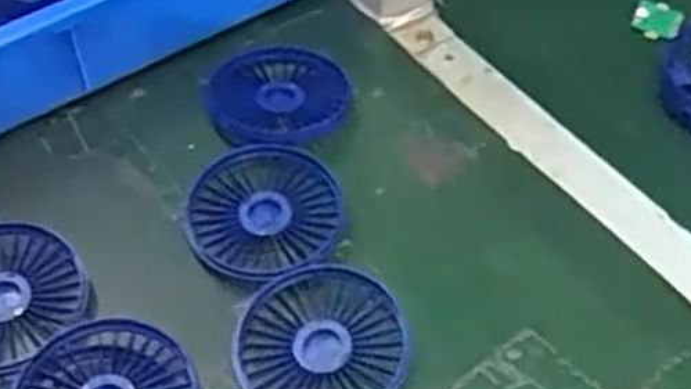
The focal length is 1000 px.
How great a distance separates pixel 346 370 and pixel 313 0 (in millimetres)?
282

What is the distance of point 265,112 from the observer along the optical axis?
60.3 centimetres

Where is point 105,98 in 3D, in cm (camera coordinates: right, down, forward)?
(-15.1, -6.0, 62.1)

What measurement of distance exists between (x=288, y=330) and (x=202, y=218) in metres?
0.087

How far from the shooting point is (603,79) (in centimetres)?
71.6

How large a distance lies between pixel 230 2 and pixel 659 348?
33.0 centimetres

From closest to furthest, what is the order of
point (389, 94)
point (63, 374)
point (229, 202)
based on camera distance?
point (63, 374) < point (229, 202) < point (389, 94)

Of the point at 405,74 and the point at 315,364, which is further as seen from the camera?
the point at 405,74

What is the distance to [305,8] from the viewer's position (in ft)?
2.208

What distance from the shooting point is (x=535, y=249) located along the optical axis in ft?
1.782

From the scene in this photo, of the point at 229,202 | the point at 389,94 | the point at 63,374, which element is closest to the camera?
the point at 63,374

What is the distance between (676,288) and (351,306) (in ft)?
0.558

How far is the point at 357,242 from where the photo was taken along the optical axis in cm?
55.6

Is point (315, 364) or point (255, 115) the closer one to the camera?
point (315, 364)

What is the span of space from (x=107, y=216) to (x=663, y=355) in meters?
0.321

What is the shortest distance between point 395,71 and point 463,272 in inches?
6.15

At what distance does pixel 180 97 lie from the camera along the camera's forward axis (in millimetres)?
618

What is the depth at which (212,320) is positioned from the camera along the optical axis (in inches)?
24.07

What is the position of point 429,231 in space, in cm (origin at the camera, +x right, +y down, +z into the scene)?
(4.7, 2.1, 55.7)

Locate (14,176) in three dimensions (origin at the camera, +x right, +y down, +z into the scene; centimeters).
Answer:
(-19.8, -1.1, 59.1)

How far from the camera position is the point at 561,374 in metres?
0.507

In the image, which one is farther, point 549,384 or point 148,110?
point 148,110

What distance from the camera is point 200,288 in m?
0.608
